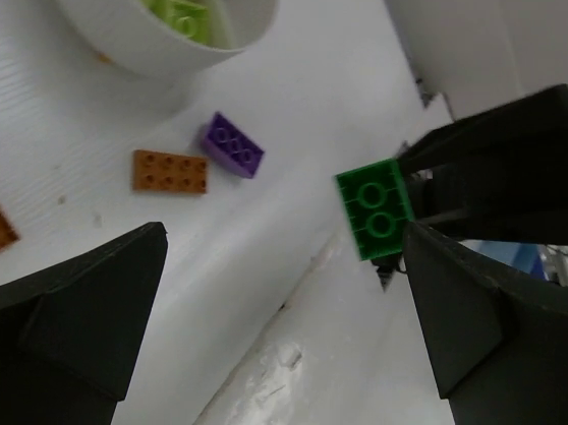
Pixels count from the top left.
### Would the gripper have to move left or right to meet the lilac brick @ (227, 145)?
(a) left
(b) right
a

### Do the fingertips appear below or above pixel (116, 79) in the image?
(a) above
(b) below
b

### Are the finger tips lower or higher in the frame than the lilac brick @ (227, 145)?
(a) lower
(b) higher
a

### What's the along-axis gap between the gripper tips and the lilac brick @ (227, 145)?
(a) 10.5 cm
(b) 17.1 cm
b

